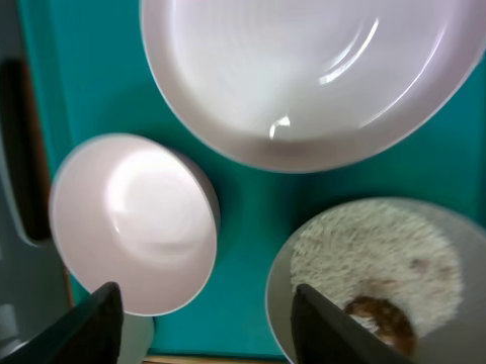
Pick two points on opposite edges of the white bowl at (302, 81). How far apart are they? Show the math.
True span ~ 16.6 cm
Edges: (158, 85), (460, 85)
Span in the image = 460 - 158 = 302 px
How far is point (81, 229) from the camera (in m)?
0.235
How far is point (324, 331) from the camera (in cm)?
7.0
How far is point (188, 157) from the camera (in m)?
0.234
